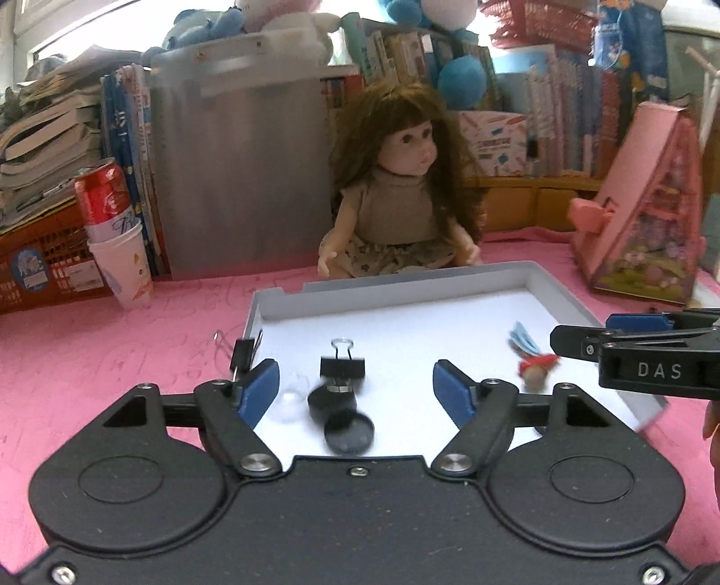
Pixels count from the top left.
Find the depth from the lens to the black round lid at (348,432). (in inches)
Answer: 8.2
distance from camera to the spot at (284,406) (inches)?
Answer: 9.2
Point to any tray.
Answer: (405,277)
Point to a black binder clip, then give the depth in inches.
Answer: (341,367), 9.6 inches
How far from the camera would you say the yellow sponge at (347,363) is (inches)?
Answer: not in this picture
